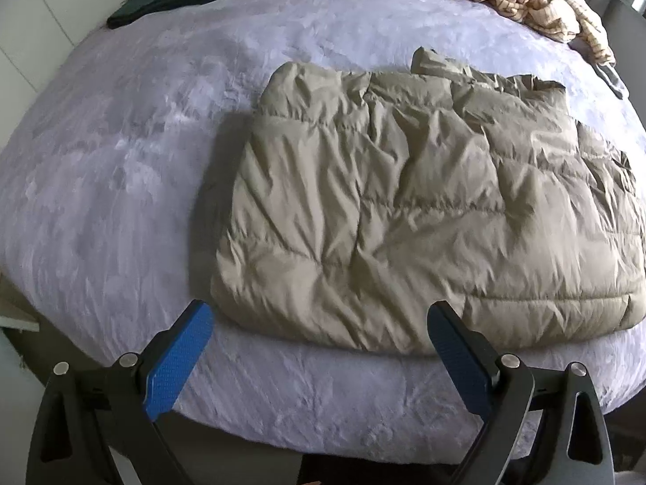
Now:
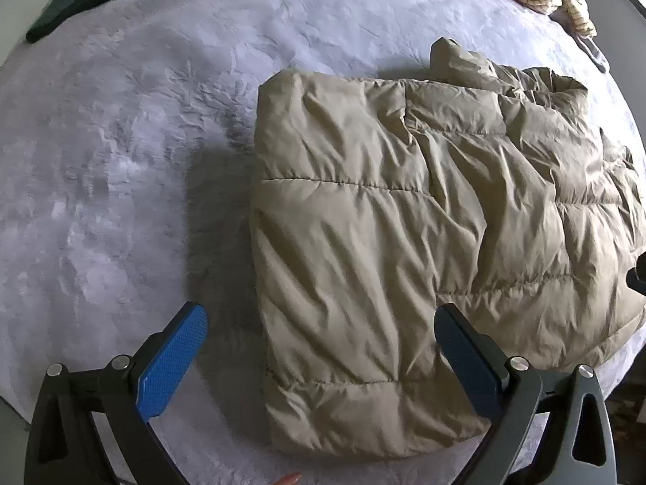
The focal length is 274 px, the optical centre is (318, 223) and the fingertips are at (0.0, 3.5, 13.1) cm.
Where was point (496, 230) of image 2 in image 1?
[415, 158]
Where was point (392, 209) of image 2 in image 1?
[333, 137]
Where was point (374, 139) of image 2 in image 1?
[334, 100]
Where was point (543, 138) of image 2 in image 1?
[488, 109]
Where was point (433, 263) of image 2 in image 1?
[357, 172]
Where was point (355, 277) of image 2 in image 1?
[296, 169]
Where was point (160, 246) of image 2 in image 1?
[189, 164]
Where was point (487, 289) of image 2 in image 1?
[407, 205]
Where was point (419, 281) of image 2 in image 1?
[343, 183]
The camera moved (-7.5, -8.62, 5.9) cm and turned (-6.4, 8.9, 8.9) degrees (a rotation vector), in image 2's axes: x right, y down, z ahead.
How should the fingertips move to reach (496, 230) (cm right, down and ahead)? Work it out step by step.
Same point in image 1: (415, 158)
Lens distortion: too large to triangulate
Depth ≈ 14.3 cm
Right of the camera ≈ 11.0 cm
Down from the camera ≈ 0.4 cm
From the fingertips = (right, down, depth) − fingertips = (11.0, 0.4, 14.3) − (0.0, 3.5, 13.1) = (11.0, -3.1, 1.2) cm
Between the fingers? no
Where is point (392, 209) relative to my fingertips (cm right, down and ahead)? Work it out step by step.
Same point in image 1: (333, 137)
Lens distortion: small
With the camera's turn undone = (333, 137) rotated by (6.4, -8.9, -8.9) degrees = (273, 103)
Parallax in x = 273 − 392 = -119 px
Pixels from centre = 273 − 318 = -45 px
Depth = (focal length × move right − pixels from centre × move ahead) ÷ parallax = (274 × (-7.5) − (-45) × 5.9) ÷ (-119) = (-2055 − (-265.5)) ÷ (-119) = -1789.5 ÷ (-119) = 15.0 cm
Right of the camera = (x − centre x) × depth ÷ focal length = (392 − 318) × 15.0 ÷ 274 = 4.1 cm
Down from the camera = (y − centre y) × depth ÷ focal length = (209 − 223) × 15.0 ÷ 274 = -0.8 cm
From the fingertips = (right, down, depth) − fingertips = (4.1, -0.8, 15.0) − (0.0, 3.5, 13.1) = (4.1, -4.3, 1.9) cm
Between the fingers? no
